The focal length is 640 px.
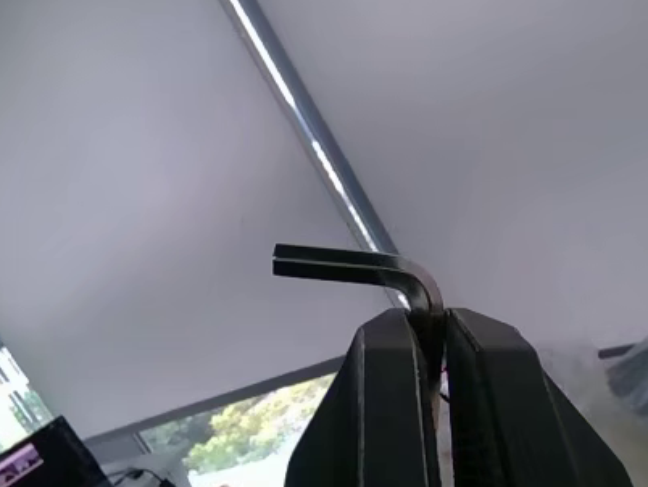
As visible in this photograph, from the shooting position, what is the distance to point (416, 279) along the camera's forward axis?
10.0 centimetres

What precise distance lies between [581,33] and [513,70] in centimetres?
8.0

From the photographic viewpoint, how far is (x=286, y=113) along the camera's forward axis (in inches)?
37.01

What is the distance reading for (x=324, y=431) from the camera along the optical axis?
0.071 meters

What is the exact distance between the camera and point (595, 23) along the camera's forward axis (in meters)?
0.662

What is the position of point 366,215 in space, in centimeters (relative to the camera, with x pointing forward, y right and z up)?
(92.1, 6.3, 3.9)

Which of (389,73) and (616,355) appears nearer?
(616,355)

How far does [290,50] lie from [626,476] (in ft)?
2.872

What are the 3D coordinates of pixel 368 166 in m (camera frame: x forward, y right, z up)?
(0.893, 0.063, 0.104)

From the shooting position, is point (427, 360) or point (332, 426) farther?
point (427, 360)

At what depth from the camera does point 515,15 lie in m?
0.700

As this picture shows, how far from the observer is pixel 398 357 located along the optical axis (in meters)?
0.080

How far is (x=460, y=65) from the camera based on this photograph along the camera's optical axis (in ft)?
2.506

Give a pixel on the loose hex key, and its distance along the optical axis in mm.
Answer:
(369, 273), 102 mm

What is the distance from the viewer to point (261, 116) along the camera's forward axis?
0.967 metres

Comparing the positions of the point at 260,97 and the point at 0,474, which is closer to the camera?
the point at 260,97

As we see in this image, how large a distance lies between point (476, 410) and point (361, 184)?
84.5 centimetres

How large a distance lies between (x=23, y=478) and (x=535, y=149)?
120.9 centimetres
